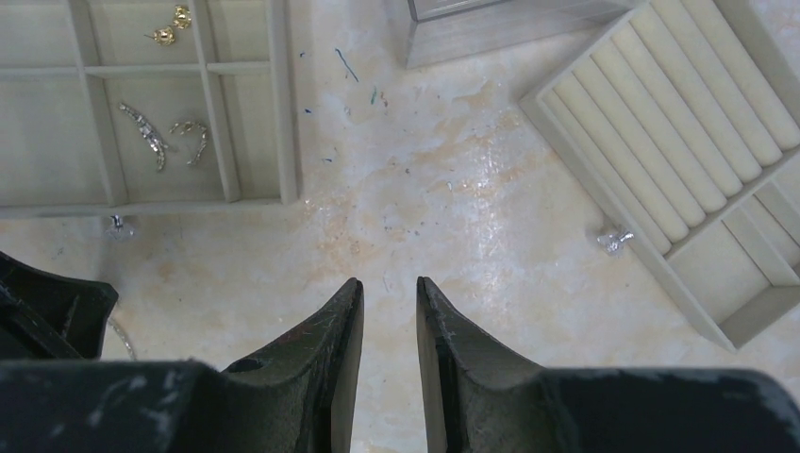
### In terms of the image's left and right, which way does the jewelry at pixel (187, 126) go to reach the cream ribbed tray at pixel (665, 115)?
Right.

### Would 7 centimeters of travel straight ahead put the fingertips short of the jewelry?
Yes.

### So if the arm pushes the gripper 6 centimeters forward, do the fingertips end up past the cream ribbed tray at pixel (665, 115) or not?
No.

